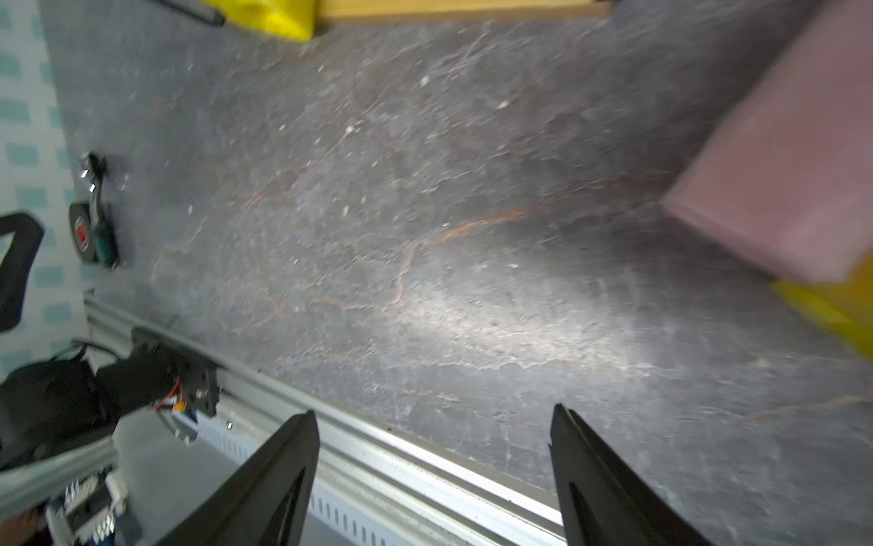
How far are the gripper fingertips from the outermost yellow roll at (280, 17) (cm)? roughly 25.5 centimetres
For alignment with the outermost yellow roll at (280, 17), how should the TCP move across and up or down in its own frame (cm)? left 10.3 centimetres, then up 13.5 centimetres
